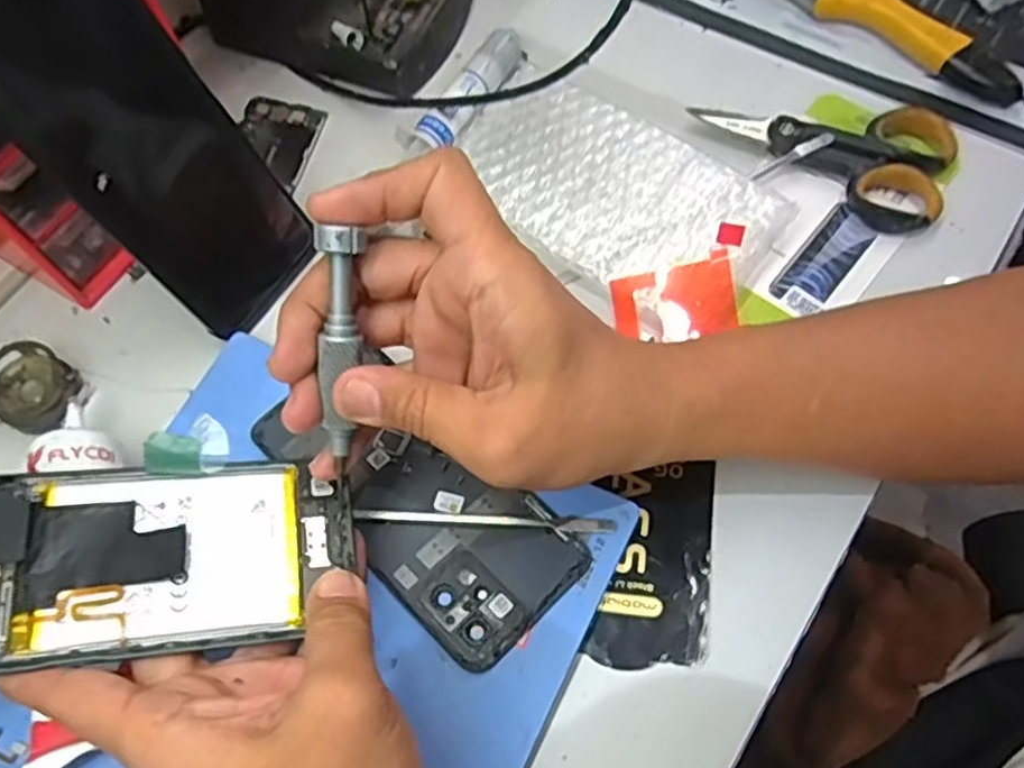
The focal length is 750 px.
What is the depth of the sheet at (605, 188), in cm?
38.5
